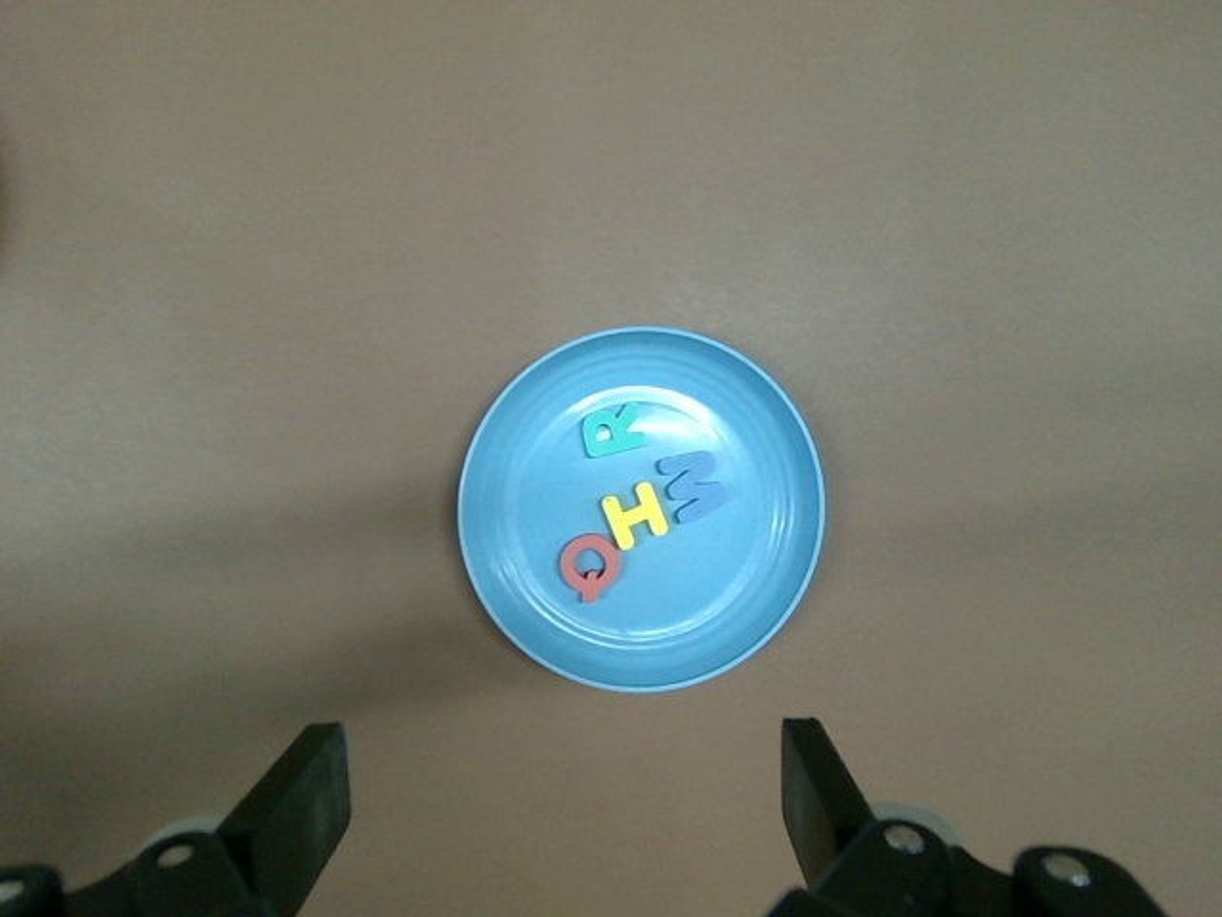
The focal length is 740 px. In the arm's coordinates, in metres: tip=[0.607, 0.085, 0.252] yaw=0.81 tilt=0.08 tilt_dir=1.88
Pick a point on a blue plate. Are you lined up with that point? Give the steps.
Blue plate: pixel (642, 486)
Where the gripper would land: (575, 547)
Error right in the picture ≈ 0.037 m
Error up in the picture ≈ 0.034 m
Picture right, in the arm's axes = (cos(yaw), sin(yaw)) = (cos(0.81), sin(0.81)) = (0.689, 0.724)
Picture up, in the arm's axes = (-sin(yaw), cos(yaw)) = (-0.724, 0.689)
Move = error right × picture right + error up × picture up = 0.037 × (0.689, 0.724) + 0.034 × (-0.724, 0.689) = (0.001, 0.050) m
New position = tip + move = (0.607, 0.085) + (0.001, 0.050) = (0.608, 0.135) m
Distance to move = √(0.001² + 0.050²) = 0.050 m
Lined up (within 0.02 m)? 0.050 ≥ 0.02, so no
